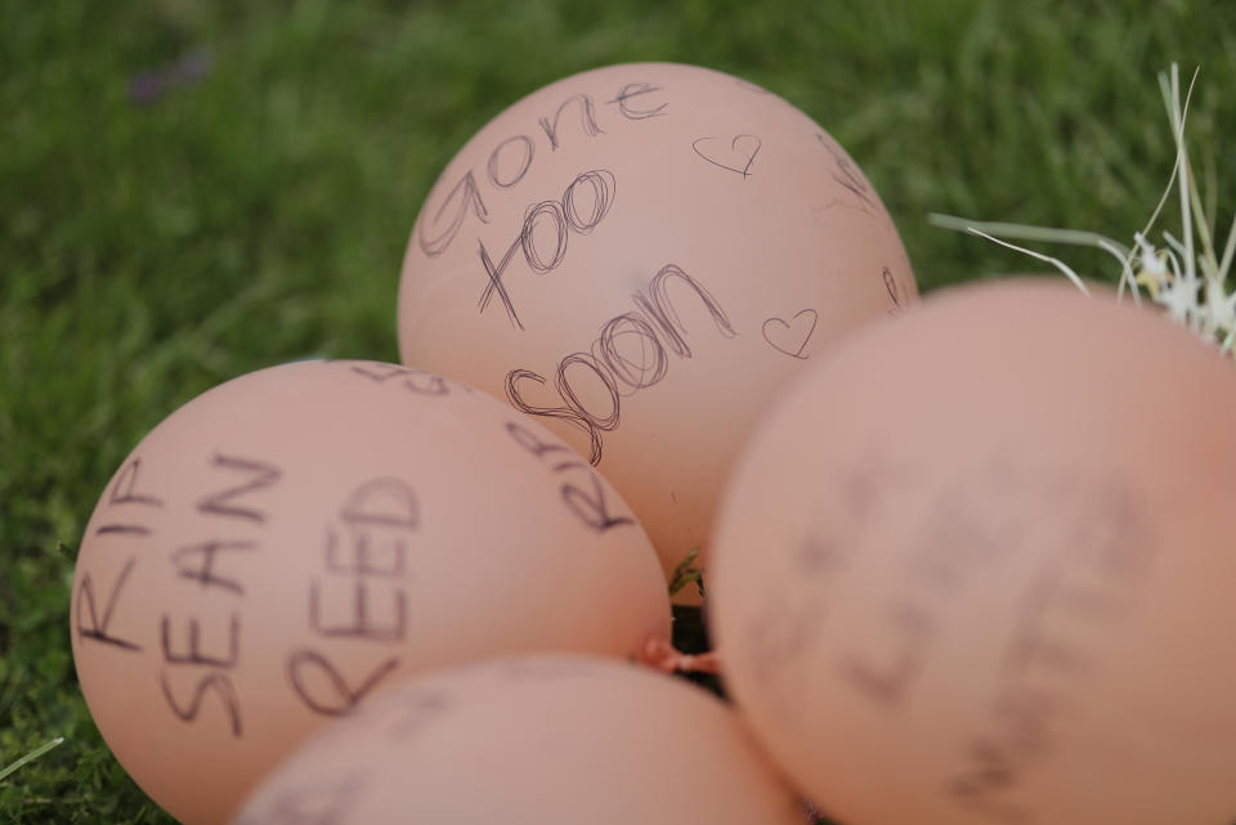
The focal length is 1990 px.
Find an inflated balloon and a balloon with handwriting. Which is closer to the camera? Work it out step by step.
Inflated balloon: pixel (646, 272), depth ≈ 93.2 cm
Balloon with handwriting: pixel (531, 756), depth ≈ 75.2 cm
Comparison: 75.2 < 93.2
Closer to the camera: balloon with handwriting
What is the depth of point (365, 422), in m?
0.847
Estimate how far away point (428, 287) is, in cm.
99.9
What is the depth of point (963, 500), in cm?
73.1
